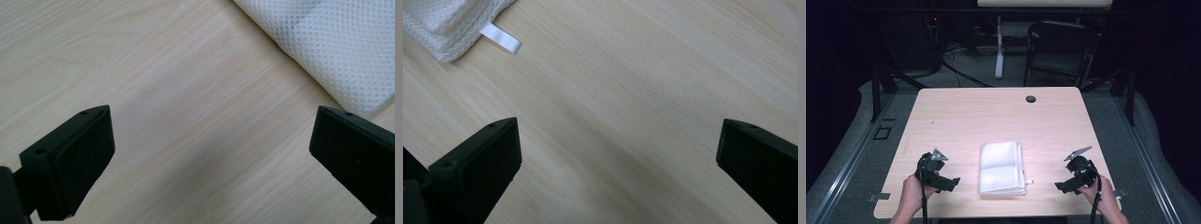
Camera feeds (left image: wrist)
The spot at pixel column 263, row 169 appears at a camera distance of 15.6 centimetres.
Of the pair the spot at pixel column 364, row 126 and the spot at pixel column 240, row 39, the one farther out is the spot at pixel column 240, row 39.
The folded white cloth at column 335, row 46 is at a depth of 16.6 centimetres.
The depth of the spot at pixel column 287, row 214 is 14.9 centimetres.
